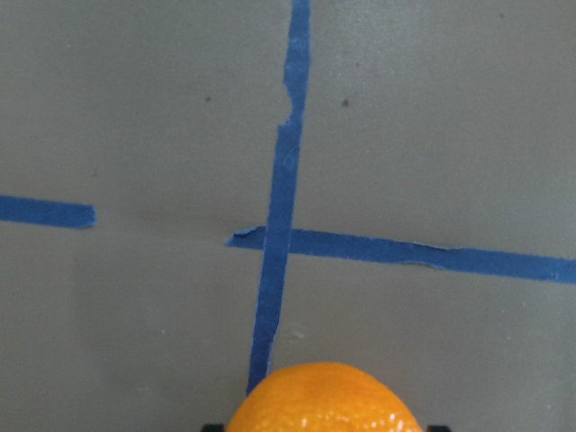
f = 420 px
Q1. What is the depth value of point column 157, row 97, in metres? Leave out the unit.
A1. 0.165

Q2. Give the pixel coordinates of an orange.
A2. column 324, row 400

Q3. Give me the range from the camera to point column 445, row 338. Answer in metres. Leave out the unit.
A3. 0.166

